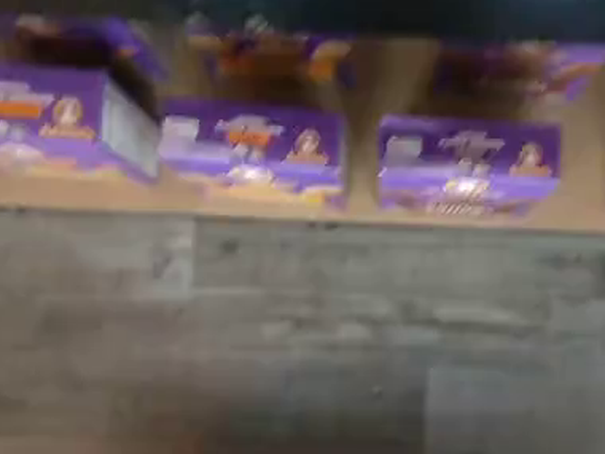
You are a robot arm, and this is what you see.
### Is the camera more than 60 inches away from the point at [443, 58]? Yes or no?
No.

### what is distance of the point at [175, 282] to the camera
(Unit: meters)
About 1.014 meters.

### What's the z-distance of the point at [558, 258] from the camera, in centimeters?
About 99.0 centimeters.

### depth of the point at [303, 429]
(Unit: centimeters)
About 98.9 centimeters.

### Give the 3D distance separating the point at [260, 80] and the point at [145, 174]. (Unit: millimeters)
About 148 millimeters.

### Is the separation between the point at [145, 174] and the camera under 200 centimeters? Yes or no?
Yes.

